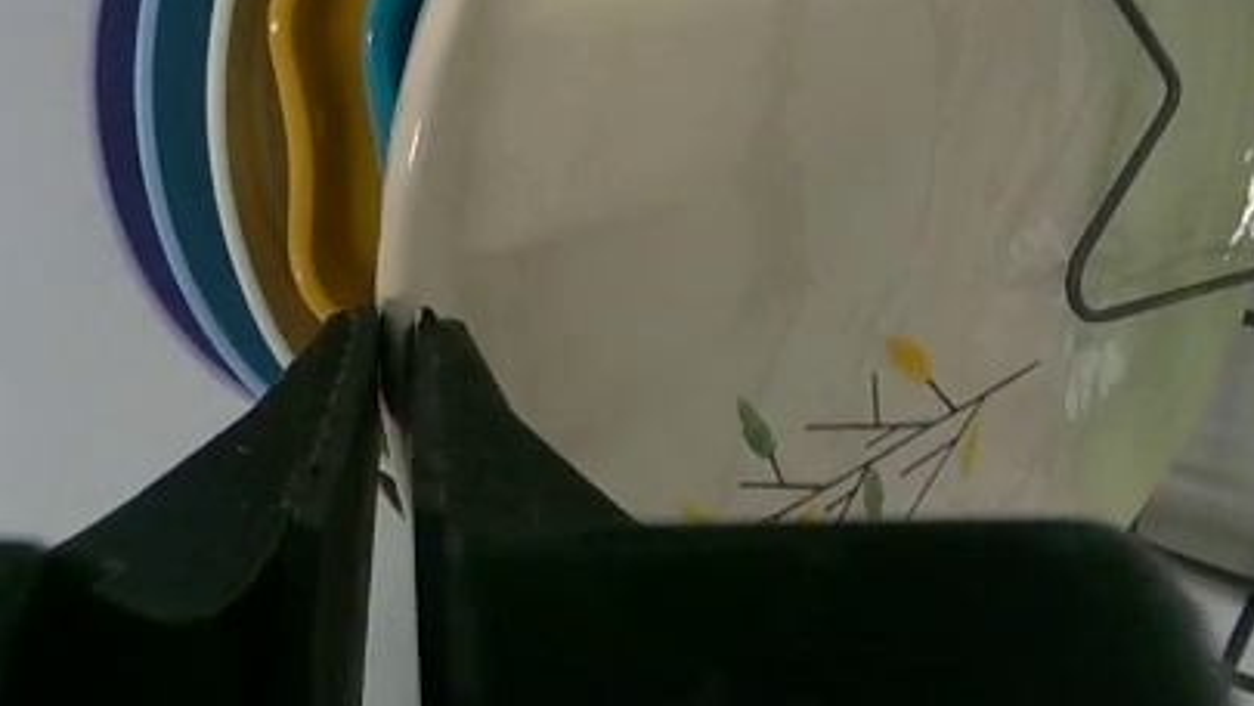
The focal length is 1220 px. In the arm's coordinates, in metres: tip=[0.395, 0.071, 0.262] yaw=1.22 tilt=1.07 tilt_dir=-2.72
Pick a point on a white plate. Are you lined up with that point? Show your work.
White plate: at (781, 91)
Spot straight below the gripper: (542, 301)
Gap right in the picture ≈ 0.007 m
Gap up in the picture ≈ 0.026 m
Picture right, in the arm's axes = (cos(yaw), sin(yaw)) = (cos(1.22), sin(1.22)) = (0.344, 0.939)
Picture up, in the arm's axes = (-sin(yaw), cos(yaw)) = (-0.939, 0.344)
Move = gap right * picture right + gap up * picture up = 0.007 * (0.344, 0.939) + 0.026 * (-0.939, 0.344) = (-0.022, 0.016) m
Target = tip + move = (0.395, 0.071) + (-0.022, 0.016) = (0.373, 0.087) m
Length of the move = sqrt((-0.022)^2 + 0.016^2) = 0.027 m
Lined up (within 0.02 m)? 0.027 >= 0.02, so no
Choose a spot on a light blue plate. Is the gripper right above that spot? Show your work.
Light blue plate: at (174, 13)
Spot straight below the gripper: (542, 301)
Gap right in the picture ≈ -0.102 m
Gap up in the picture ≈ 0.035 m
Picture right, in the arm's axes = (cos(yaw), sin(yaw)) = (cos(1.22), sin(1.22)) = (0.344, 0.939)
Picture up, in the arm's axes = (-sin(yaw), cos(yaw)) = (-0.939, 0.344)
Move = gap right * picture right + gap up * picture up = -0.102 * (0.344, 0.939) + 0.035 * (-0.939, 0.344) = (-0.068, -0.084) m
Target = tip + move = (0.395, 0.071) + (-0.068, -0.084) = (0.327, -0.013) m
Length of the move = sqrt((-0.068)^2 + (-0.084)^2) = 0.108 m
Lined up (within 0.02 m)? 0.108 >= 0.02, so no
